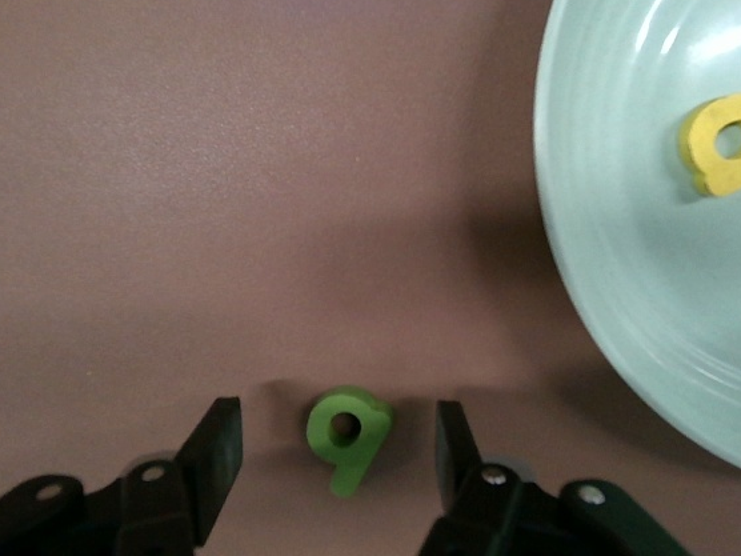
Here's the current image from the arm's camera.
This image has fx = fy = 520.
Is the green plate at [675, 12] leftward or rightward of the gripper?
Right for the green plate at [675, 12].
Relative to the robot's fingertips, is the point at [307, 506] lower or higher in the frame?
The point at [307, 506] is lower in the frame.
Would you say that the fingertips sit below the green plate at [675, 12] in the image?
Yes.
